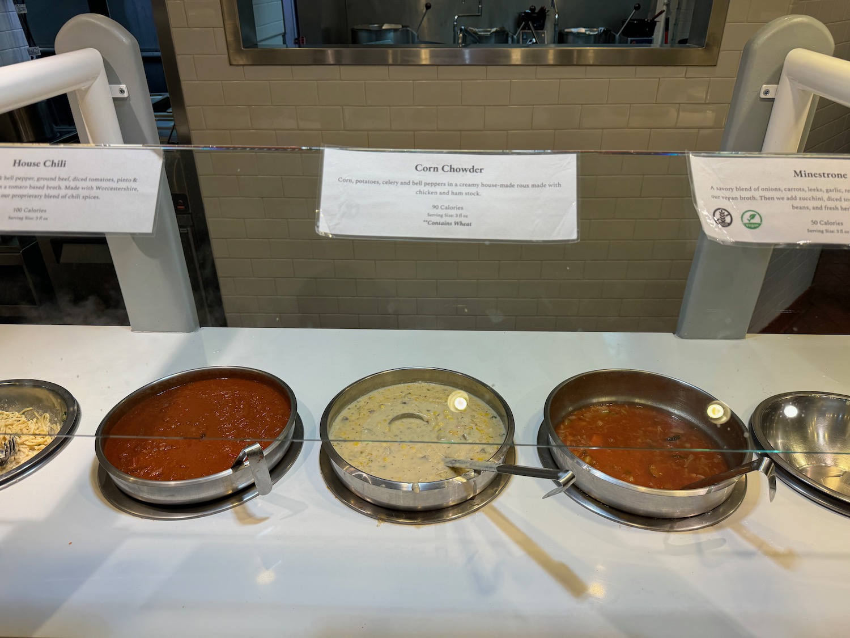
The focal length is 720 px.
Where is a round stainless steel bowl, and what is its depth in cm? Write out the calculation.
Position in the image: (657, 398)
Opposite edges: (547, 400), (739, 478)
Size in the image = √((739 − 547)² + (478 − 400)²) = 207 px
Actual size ≈ 29.6 cm
Depth = focal length × actual size ÷ size in the image = 720 × 29.6 ÷ 207 = 103.0 cm
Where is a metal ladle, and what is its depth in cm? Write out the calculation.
Position in the image: (519, 472)
Opposite edges: (443, 459), (574, 482)
Size in the image = √((574 − 443)² + (482 − 459)²) = 133 px
Actual size ≈ 18.0 cm
Depth = focal length × actual size ÷ size in the image = 720 × 18.0 ÷ 133 = 97.4 cm
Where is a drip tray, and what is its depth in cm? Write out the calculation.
Position in the image: (636, 517)
Opposite edges: (540, 463), (727, 517)
Size in the image = √((727 − 540)² + (517 − 463)²) = 195 px
Actual size ≈ 27.6 cm
Depth = focal length × actual size ÷ size in the image = 720 × 27.6 ÷ 195 = 101.9 cm
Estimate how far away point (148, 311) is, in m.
1.147
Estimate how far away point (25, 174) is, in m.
0.934
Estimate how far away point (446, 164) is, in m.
0.930
